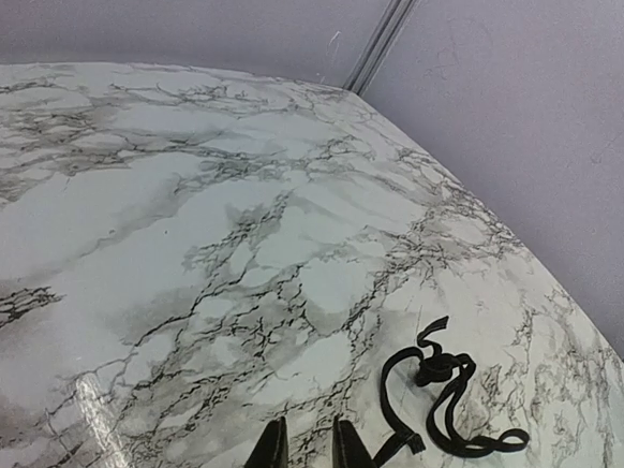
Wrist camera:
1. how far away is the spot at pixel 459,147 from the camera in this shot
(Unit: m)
0.590 meters
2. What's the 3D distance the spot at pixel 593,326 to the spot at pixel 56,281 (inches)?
24.2 inches
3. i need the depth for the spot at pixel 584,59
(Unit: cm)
40.9 centimeters
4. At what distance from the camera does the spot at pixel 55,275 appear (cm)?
15.3 centimeters
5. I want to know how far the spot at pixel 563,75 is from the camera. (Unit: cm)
44.1 centimeters
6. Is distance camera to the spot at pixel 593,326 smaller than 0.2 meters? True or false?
false
